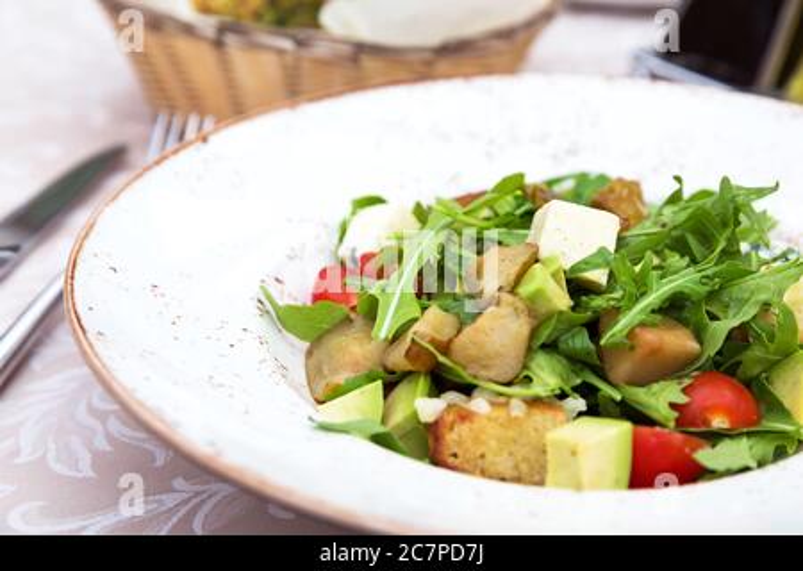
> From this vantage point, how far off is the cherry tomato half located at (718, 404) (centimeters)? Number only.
46.2
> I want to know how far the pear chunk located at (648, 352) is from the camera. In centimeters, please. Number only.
46.7
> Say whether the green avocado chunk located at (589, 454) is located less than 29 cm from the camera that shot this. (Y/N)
N.
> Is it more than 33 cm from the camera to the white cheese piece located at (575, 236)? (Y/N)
Y.
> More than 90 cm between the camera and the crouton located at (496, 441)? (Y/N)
N.
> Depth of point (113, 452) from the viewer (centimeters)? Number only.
48.3
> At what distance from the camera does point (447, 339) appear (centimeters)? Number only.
47.4
